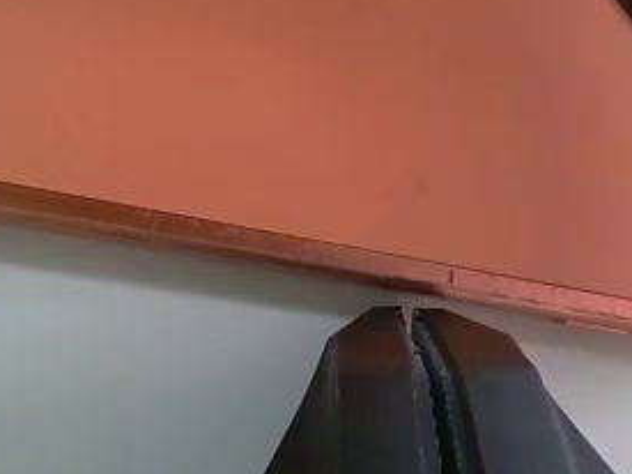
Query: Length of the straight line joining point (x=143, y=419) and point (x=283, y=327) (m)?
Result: 0.017m.
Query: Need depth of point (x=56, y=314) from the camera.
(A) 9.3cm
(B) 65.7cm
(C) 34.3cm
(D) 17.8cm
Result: A
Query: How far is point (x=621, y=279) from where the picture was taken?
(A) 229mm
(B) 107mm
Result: B
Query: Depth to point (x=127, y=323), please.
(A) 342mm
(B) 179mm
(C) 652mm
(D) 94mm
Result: D
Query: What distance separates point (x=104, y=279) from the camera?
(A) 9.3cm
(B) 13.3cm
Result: A
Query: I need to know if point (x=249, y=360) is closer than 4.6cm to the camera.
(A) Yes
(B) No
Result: B
